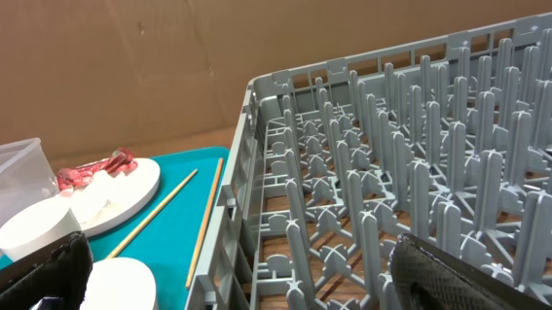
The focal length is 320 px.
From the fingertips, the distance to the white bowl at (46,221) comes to 32 centimetres.
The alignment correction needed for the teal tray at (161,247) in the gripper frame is 10 centimetres left and 21 centimetres down.
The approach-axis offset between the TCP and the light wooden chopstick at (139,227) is 25 centimetres.
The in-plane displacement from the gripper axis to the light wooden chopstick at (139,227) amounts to 13 centimetres left and 21 centimetres down.
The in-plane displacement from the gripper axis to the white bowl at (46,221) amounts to 21 centimetres left and 15 centimetres down.
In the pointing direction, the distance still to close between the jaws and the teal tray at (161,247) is 22 centimetres.
